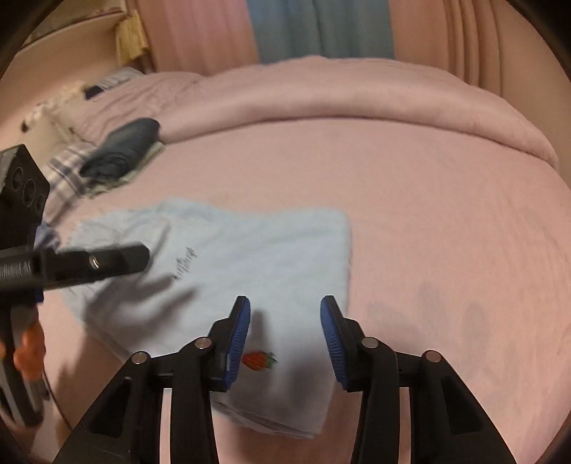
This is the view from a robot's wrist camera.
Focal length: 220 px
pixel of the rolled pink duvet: (357, 107)
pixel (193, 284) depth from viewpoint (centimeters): 18.4
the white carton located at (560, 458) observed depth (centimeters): not in frame
